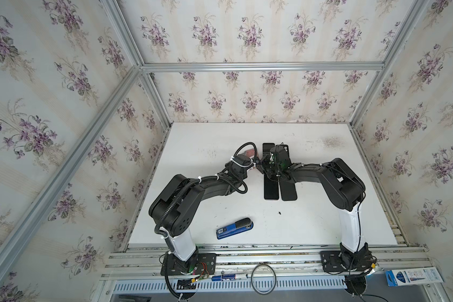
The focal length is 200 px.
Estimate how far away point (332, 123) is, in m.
1.286
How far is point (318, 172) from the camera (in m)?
0.573
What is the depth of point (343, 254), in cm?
67.5
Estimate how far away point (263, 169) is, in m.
0.911
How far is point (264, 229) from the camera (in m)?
0.828
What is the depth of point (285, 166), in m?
0.819
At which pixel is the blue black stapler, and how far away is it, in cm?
(245, 223), 79.1 cm
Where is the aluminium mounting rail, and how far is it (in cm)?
(286, 260), 75.8 cm
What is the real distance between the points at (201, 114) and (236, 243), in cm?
78.0
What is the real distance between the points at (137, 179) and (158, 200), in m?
0.577
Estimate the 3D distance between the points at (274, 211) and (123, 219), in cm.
65.4
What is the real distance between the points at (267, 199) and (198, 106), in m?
0.694
